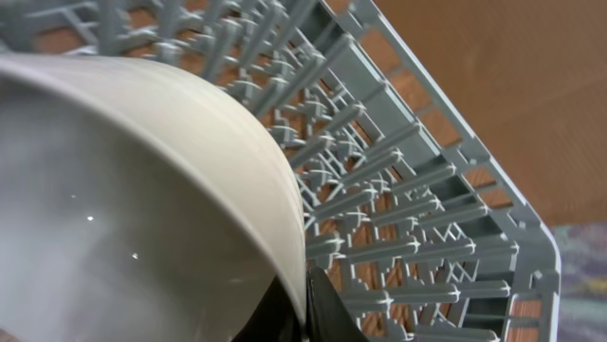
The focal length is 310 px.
[INFO] the spot at pixel 557,147 depth: 17.6 in
[INFO] distance to the spot at pixel 524,132 minus distance to the spot at pixel 285,280: 15.2 in
[INFO] the spot at pixel 579,233 minus the spot at pixel 433,292 depth: 10.9 in
